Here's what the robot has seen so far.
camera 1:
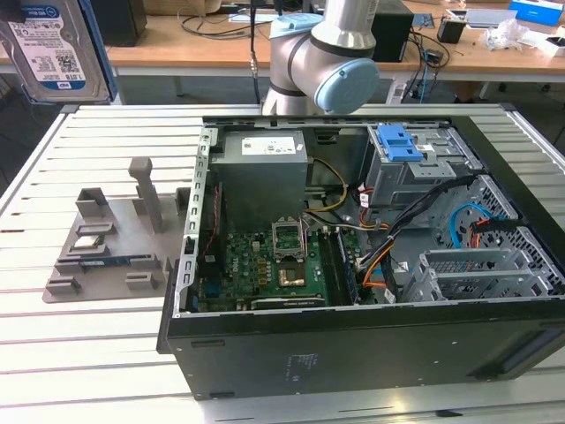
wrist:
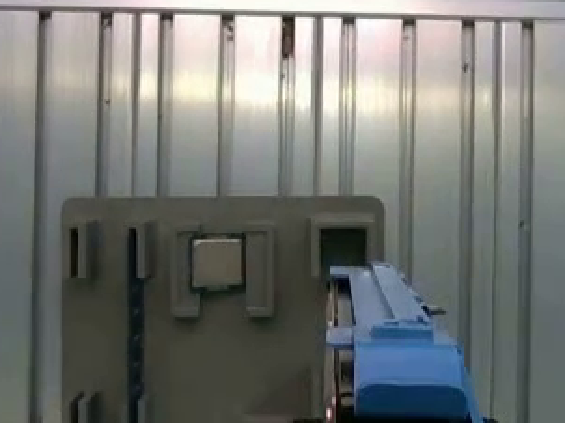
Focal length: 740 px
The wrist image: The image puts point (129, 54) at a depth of 491 millimeters.
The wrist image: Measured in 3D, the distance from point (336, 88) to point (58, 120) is 183 millimeters.
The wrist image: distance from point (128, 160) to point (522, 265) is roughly 270 millimeters
